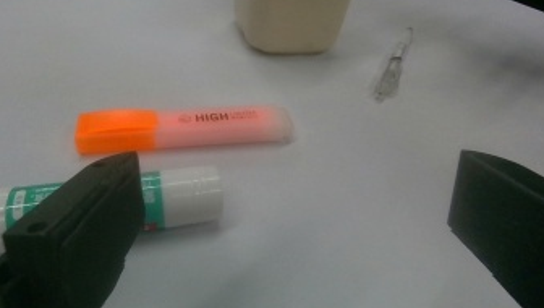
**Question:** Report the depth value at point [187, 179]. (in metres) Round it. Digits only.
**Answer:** 0.15

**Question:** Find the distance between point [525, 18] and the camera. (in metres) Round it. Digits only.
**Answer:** 0.47

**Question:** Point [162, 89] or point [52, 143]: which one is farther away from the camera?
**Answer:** point [162, 89]

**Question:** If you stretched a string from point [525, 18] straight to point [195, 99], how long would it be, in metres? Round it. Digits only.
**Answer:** 0.48

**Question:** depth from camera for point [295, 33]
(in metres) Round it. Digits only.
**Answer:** 0.28

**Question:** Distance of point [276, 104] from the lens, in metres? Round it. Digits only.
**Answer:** 0.25

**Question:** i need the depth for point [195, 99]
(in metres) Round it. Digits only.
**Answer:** 0.24

